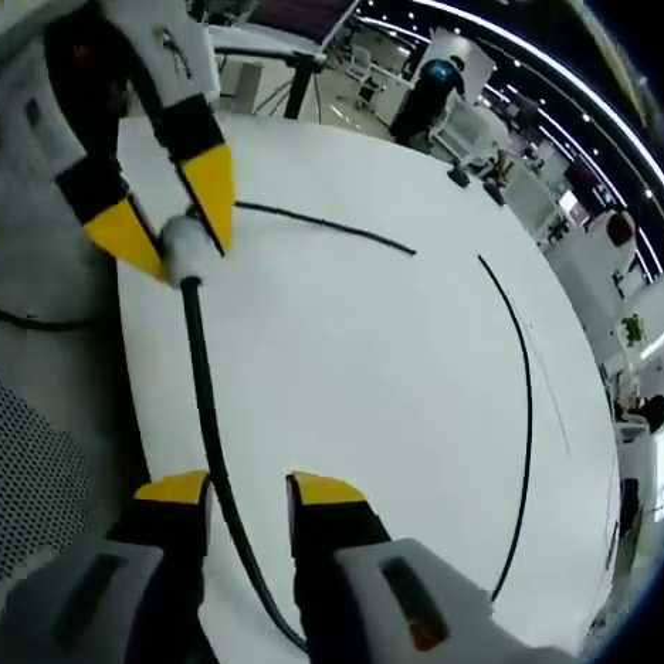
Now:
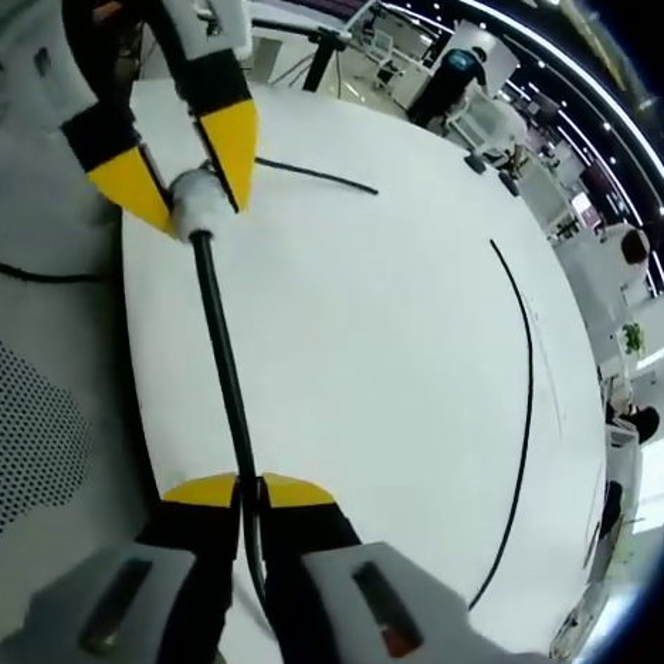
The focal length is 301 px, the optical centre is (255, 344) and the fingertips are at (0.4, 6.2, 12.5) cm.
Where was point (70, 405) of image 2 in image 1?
[72, 448]
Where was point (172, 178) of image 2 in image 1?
[161, 224]
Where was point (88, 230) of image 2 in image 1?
[85, 268]
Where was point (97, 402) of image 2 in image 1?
[99, 447]
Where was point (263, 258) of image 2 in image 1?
[253, 298]
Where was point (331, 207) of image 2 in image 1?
[320, 239]
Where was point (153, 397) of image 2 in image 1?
[153, 440]
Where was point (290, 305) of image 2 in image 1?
[281, 342]
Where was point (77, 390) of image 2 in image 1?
[79, 435]
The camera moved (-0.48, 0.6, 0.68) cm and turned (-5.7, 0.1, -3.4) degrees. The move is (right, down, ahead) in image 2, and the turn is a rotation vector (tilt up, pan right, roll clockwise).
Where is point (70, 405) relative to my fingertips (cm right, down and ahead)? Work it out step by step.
Match in image 1: (72, 448)
Lens distortion: too large to triangulate
Depth ≈ 15.7 cm
Right of the camera ≈ -11.4 cm
Down from the camera ≈ 3.7 cm
Offset = (right, down, depth) - fingertips = (-11.4, 3.7, 15.7) - (0.4, 6.2, 12.5) = (-11.8, -2.5, 3.2) cm
Between the fingers? no
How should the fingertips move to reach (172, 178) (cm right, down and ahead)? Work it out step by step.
Match in image 1: (161, 224)
Lens distortion: too large to triangulate
Depth ≈ 24.1 cm
Right of the camera ≈ -7.7 cm
Down from the camera ≈ -15.5 cm
Offset = (right, down, depth) - fingertips = (-7.7, -15.5, 24.1) - (0.4, 6.2, 12.5) = (-8.1, -21.7, 11.6) cm
Between the fingers? no
